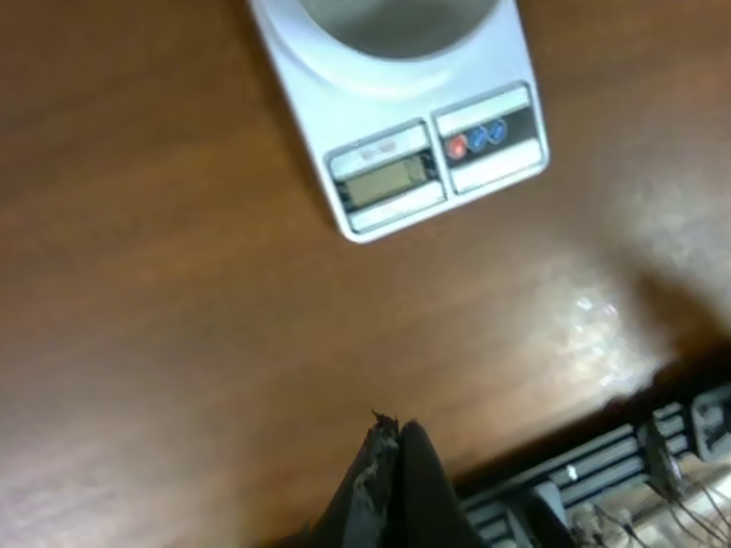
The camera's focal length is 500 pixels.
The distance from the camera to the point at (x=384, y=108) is three hundred six millimetres.
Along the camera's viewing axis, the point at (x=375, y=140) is three hundred twelve millimetres out.
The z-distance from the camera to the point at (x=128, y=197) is three hundred twenty-two millimetres.
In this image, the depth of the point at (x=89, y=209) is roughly three hundred twenty-one millimetres.
